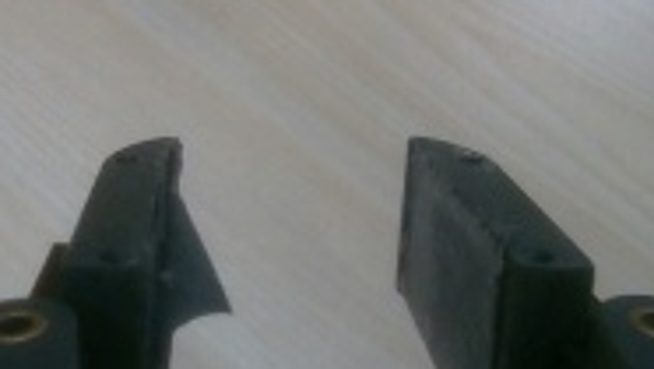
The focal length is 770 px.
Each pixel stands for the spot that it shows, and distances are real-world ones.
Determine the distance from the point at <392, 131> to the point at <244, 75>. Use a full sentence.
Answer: Measured in 3D, the distance from the point at <392, 131> to the point at <244, 75> is 1.6 inches.
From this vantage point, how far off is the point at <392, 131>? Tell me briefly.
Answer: The point at <392, 131> is at a depth of 7.8 inches.
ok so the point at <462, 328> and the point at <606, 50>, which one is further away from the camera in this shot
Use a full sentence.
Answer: Of the point at <462, 328> and the point at <606, 50>, the one with the larger depth is the point at <606, 50>.
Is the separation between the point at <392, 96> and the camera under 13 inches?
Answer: yes
